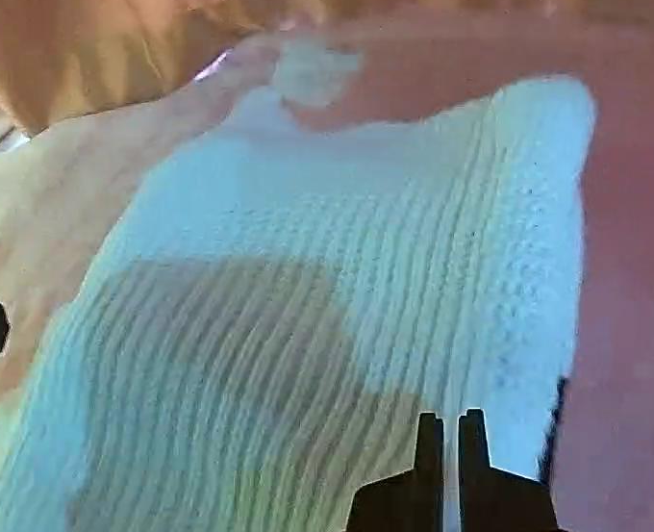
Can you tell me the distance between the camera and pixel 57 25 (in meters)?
0.457

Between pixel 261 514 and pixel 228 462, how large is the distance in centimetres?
2.2

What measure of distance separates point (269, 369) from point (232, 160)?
117mm

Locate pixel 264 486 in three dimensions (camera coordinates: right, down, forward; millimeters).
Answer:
(-21, 65, 170)

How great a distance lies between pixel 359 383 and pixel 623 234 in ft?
0.549

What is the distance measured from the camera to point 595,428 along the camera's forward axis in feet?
0.668

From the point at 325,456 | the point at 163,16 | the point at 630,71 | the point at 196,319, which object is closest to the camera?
the point at 325,456

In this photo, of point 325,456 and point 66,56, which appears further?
point 66,56

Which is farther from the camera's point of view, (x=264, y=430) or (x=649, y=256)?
(x=649, y=256)

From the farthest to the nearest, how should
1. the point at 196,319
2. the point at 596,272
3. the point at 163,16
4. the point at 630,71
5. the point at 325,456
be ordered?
1. the point at 163,16
2. the point at 630,71
3. the point at 596,272
4. the point at 196,319
5. the point at 325,456

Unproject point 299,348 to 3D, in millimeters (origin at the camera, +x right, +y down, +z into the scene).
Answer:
(-9, 26, 190)

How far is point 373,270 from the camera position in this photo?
197 mm

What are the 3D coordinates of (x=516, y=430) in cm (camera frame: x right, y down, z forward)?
(4.9, 4.4, 14.8)

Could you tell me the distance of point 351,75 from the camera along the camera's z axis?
0.428 metres

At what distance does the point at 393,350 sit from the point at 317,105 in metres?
0.285

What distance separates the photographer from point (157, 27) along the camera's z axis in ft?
1.502

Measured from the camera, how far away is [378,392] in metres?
0.168

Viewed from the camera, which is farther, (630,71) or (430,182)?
(630,71)

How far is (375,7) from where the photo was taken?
17.04 inches

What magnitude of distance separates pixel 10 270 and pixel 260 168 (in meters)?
0.279

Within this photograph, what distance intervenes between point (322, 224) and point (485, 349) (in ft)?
0.282

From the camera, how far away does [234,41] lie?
0.485 meters

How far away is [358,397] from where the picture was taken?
0.170 m
